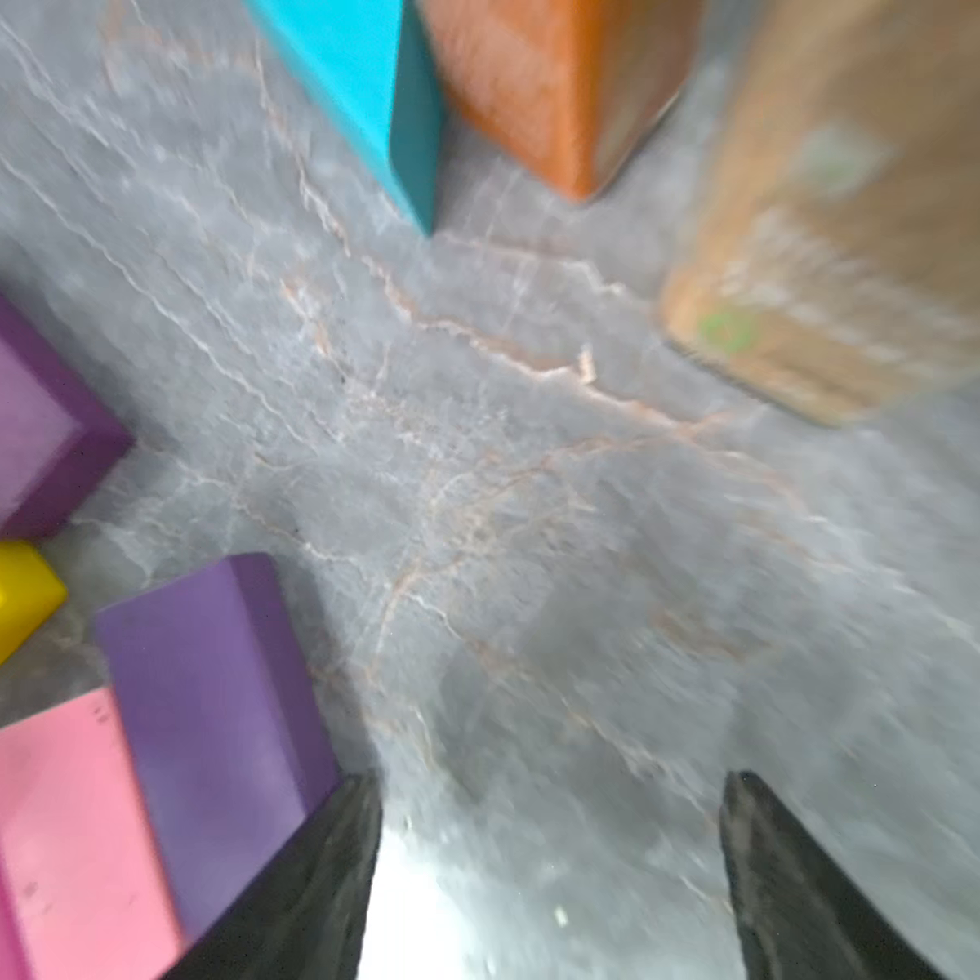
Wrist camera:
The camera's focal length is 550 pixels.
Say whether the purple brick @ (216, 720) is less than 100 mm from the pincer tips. Yes
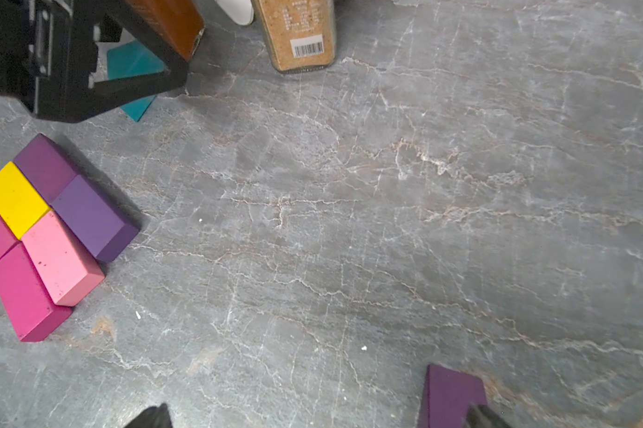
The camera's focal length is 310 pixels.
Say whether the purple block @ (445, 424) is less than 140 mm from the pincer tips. Yes
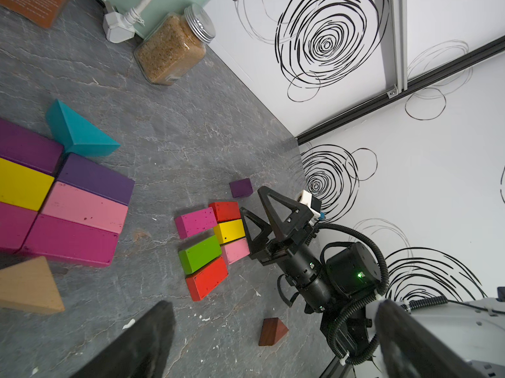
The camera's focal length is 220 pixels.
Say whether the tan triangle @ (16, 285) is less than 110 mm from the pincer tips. No
